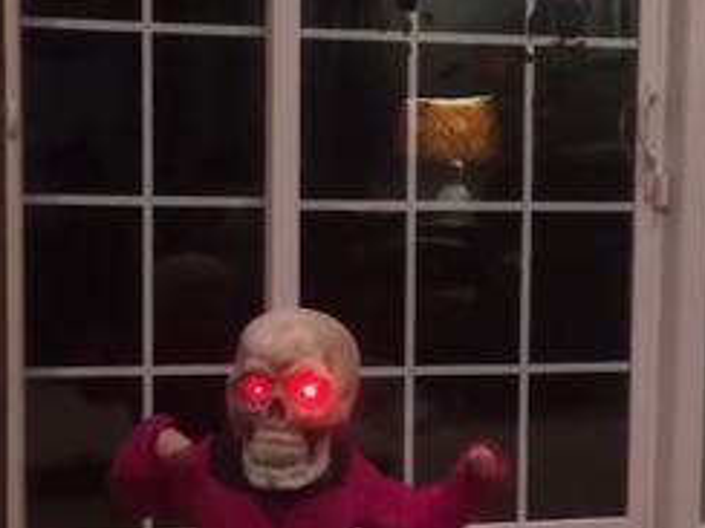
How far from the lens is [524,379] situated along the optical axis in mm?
3924

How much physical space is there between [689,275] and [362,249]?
2.37 feet

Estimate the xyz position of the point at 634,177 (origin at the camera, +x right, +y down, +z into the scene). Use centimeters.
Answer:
(63, -20, 391)

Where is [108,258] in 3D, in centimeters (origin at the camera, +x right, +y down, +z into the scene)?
(-52, -1, 374)

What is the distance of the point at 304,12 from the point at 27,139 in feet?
2.10

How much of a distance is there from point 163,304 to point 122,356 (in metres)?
0.14

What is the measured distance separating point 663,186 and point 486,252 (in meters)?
0.42

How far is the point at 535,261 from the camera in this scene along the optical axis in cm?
392

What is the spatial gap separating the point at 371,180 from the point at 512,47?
1.42 feet

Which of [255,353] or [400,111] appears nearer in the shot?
[255,353]

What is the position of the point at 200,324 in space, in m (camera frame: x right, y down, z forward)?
(-0.33, 0.13, 3.79)

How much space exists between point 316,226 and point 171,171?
328mm

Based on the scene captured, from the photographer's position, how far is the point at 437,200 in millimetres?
3856

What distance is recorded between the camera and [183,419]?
12.4ft

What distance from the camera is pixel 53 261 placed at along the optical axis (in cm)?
372

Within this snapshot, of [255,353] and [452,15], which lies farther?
[452,15]

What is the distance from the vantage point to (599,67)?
391 centimetres

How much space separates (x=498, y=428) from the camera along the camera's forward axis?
155 inches

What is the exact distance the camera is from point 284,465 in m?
2.92

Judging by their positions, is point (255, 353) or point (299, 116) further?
point (299, 116)

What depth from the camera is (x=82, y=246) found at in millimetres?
3732
